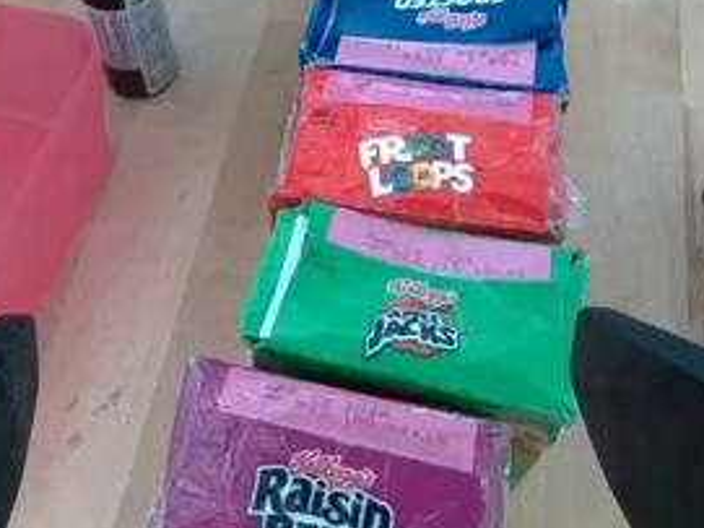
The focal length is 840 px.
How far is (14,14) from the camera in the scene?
1.020 feet

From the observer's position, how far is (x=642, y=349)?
0.323ft

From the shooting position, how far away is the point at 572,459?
0.31 meters

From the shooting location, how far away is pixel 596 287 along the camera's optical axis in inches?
13.26

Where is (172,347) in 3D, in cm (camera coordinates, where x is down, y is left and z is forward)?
(3.2, 6.9, 31.8)

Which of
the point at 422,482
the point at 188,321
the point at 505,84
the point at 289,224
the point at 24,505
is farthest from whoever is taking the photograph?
the point at 188,321

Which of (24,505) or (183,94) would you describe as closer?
(24,505)

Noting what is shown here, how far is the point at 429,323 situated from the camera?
19.8 centimetres

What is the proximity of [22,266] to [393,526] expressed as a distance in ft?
0.61

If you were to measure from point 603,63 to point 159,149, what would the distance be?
7.89 inches

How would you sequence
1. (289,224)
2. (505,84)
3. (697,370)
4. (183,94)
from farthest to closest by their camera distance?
(183,94), (505,84), (289,224), (697,370)

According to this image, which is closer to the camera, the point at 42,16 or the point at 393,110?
the point at 393,110

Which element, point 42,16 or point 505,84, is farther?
point 42,16

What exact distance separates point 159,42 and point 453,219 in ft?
0.64

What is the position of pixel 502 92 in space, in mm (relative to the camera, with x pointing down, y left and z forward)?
(-46, -39, 228)

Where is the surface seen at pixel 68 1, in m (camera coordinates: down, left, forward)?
(-0.132, 0.142, 0.398)

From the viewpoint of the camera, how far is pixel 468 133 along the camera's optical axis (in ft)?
0.72

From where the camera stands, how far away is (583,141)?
0.37 meters

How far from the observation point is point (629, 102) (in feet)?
1.24

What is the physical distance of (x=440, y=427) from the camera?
0.18 meters

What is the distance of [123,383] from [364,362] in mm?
149

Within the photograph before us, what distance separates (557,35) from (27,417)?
0.19 metres
